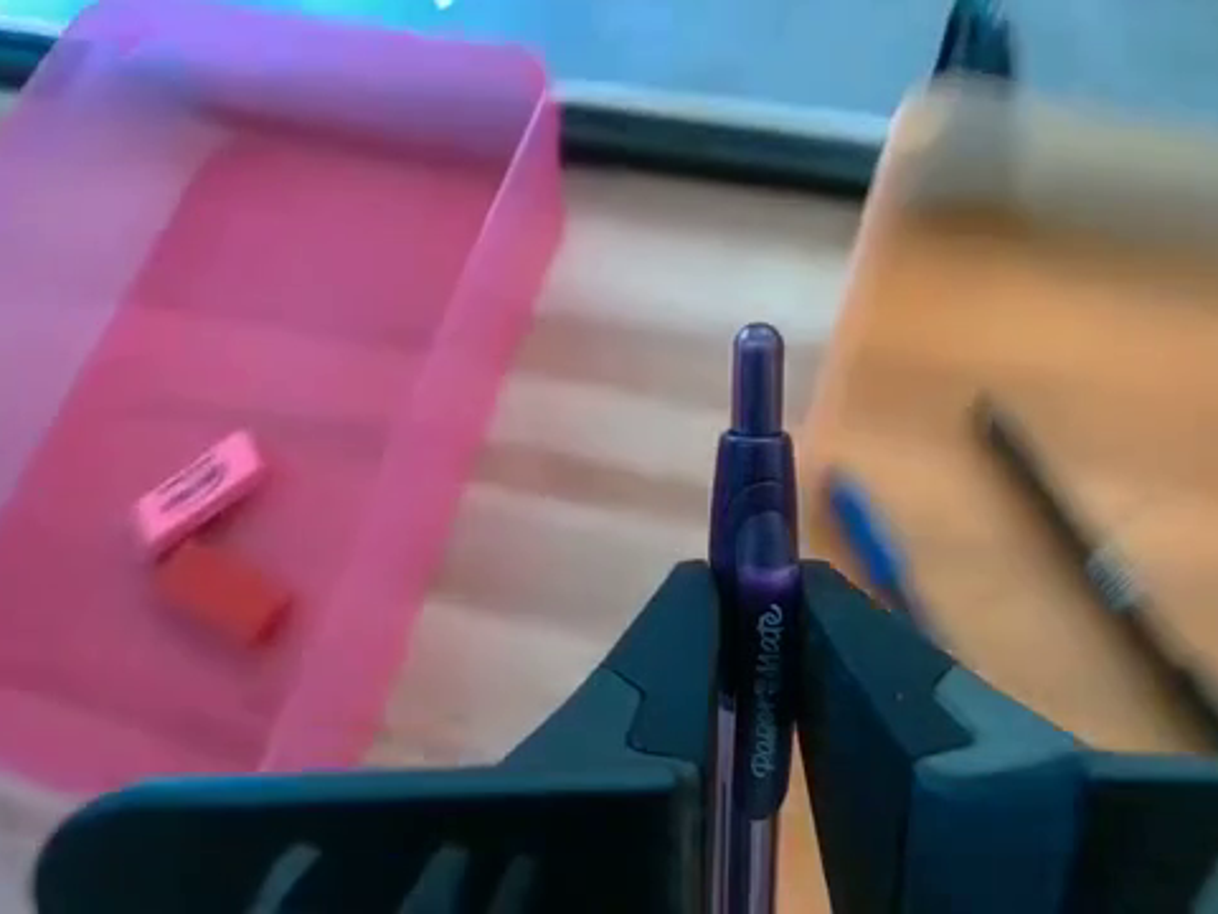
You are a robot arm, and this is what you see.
Q1. Planning a pinch grasp on the red eraser at [214, 585]: how wide is it in cm? Answer in a sentence.
A1. I'd put it at 2.4 cm.

Q2. Need to know the nearer one: the purple pen or the red eraser at [214, 585]. Tell me briefly.
A2. The purple pen, it seems.

Q3. What's the distance from my viewpoint to the pink eraser at [214, 483] in cm? Tell me briefly.
A3. Looks like 29.4 cm.

